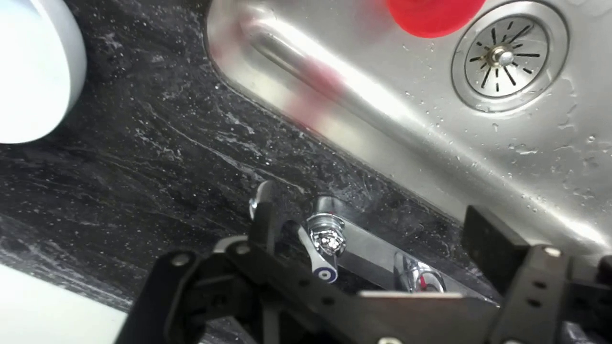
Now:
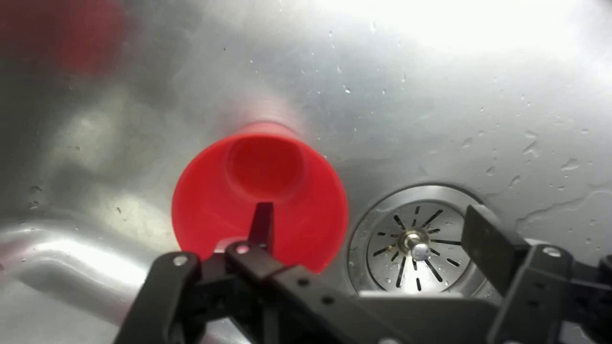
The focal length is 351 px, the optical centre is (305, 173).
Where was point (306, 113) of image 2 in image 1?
out of view
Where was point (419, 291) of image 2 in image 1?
[495, 93]
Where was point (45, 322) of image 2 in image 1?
[271, 66]
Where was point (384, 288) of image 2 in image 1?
[471, 88]
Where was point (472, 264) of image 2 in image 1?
[539, 75]
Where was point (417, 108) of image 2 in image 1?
out of view
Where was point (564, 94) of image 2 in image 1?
out of view
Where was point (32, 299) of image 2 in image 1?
[259, 54]
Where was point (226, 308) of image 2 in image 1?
on the gripper
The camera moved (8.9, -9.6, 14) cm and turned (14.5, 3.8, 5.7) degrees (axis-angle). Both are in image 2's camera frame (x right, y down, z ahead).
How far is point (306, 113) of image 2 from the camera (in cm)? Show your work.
Same point in image 1: out of view, so can't triangulate
Estimated depth ≈ 22.3 cm
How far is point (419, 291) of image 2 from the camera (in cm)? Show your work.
Same point in image 1: (495, 93)
Lens distortion: small
Corrected for the turn = (495, 93) rotated by (-14.5, -3.8, -5.7) degrees = (457, 168)
Shift in y = 168 - 291 = -123 px
Pixels from centre = 168 - 173 = -5 px
Depth = (focal length · move down - pixels from centre · move ahead) / shift = (351 · (-9.6) - (-5) · 14) / (-123) = (-3369.6 - (-70)) / (-123) = -3299.6 / (-123) = 26.8 cm
